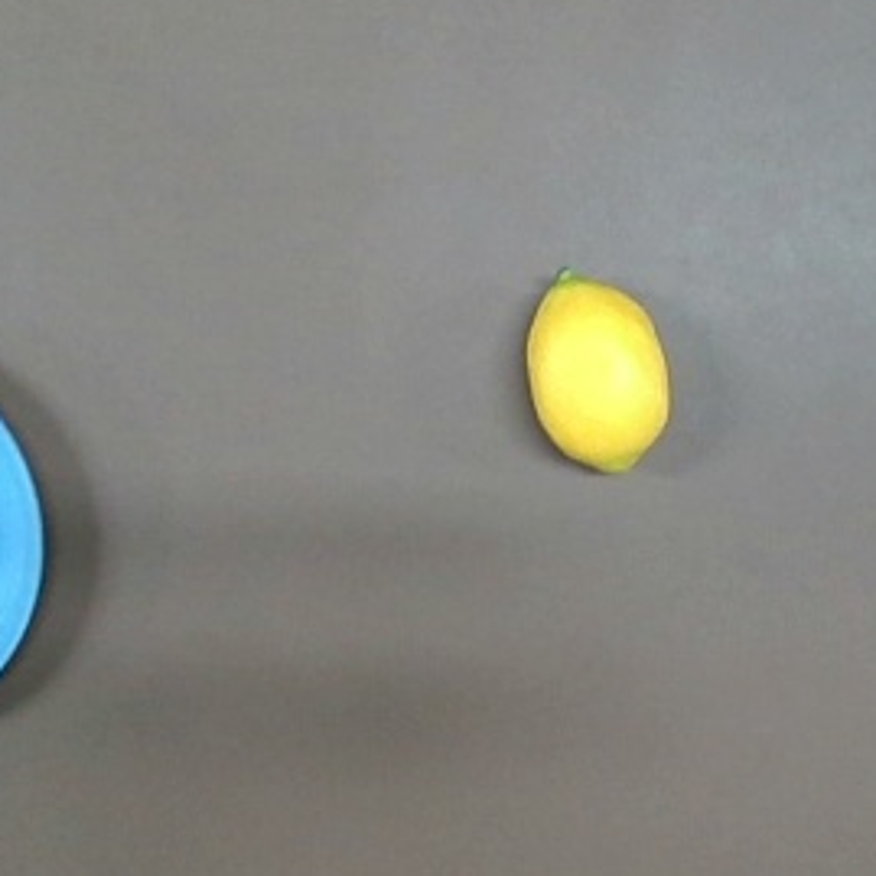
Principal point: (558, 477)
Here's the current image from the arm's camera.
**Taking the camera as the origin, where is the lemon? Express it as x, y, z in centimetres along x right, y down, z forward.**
[1.7, -5.0, 53.7]

